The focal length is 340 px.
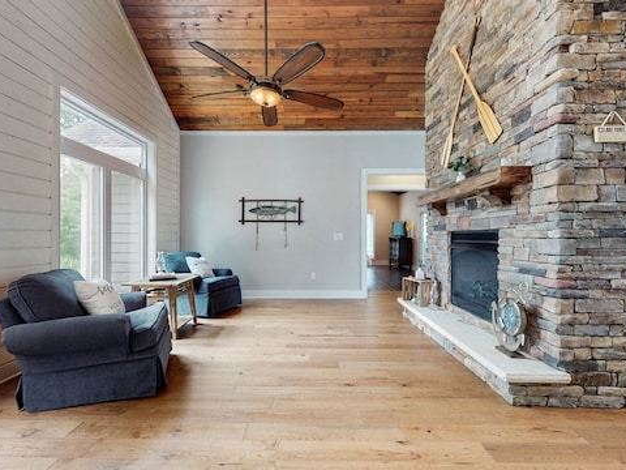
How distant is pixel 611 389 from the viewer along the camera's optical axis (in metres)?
2.36

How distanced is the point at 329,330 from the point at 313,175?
10.2ft

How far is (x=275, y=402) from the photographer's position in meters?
2.38

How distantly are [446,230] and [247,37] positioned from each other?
12.3 feet

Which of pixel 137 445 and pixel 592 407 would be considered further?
pixel 592 407

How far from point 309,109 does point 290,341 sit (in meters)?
3.85

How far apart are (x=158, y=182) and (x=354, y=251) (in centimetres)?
353

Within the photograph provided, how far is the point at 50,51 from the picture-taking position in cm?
311

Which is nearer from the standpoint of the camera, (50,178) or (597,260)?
(597,260)

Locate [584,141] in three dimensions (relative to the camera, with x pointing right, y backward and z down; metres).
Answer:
(1.85, -2.37, -0.63)

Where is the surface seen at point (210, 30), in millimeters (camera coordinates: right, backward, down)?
(-1413, -4675, -2807)

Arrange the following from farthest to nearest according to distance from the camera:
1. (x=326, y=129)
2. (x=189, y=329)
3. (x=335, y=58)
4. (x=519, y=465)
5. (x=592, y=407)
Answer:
1. (x=326, y=129)
2. (x=335, y=58)
3. (x=189, y=329)
4. (x=592, y=407)
5. (x=519, y=465)

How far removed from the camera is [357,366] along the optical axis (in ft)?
10.0

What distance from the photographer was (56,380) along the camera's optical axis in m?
2.26

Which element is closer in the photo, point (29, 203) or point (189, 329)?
point (29, 203)

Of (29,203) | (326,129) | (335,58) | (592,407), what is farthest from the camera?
(326,129)

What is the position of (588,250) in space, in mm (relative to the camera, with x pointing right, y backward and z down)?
(1864, -2362, 102)

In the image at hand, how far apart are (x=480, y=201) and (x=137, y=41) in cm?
492

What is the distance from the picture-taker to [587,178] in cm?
236

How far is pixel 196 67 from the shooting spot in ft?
16.8

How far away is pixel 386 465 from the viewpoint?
1746 millimetres

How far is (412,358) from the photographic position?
3.25 m

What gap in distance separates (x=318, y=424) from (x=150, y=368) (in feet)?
4.14
